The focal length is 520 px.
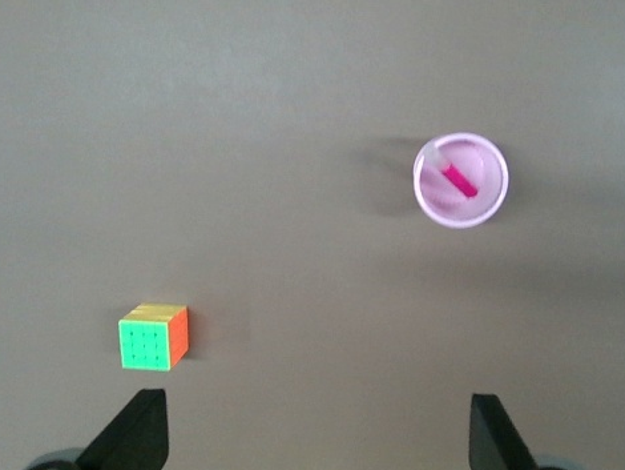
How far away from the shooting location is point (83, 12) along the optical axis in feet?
1.976

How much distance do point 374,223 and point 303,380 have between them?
22.2 cm

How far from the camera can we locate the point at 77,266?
0.670m

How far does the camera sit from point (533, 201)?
57.2cm

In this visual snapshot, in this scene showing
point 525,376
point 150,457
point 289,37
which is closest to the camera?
point 150,457

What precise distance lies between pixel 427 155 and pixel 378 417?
35.4cm

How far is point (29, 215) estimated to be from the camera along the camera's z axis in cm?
66.4

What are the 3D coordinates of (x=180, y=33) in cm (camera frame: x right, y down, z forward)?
(-14.9, -22.8, 59.1)

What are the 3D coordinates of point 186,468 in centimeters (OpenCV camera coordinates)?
(-16.9, 31.4, 71.0)

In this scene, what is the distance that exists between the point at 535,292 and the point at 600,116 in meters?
0.212

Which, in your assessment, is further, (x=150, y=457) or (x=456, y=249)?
(x=456, y=249)

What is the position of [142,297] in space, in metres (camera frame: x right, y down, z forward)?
(-0.212, 0.078, 0.666)

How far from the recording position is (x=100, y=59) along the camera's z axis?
2.003 ft

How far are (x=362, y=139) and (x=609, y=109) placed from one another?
10.80 inches

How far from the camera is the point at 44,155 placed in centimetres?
64.5

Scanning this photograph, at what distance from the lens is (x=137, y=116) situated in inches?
24.34

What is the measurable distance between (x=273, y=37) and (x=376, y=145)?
0.167 meters

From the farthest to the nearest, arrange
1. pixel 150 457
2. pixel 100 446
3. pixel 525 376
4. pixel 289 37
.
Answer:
pixel 525 376 > pixel 289 37 > pixel 150 457 > pixel 100 446

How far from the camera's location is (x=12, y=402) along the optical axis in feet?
2.379

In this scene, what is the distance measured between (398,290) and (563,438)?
0.931 feet

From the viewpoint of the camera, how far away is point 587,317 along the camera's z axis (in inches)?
23.26

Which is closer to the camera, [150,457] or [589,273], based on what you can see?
[150,457]

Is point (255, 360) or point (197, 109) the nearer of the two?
point (197, 109)
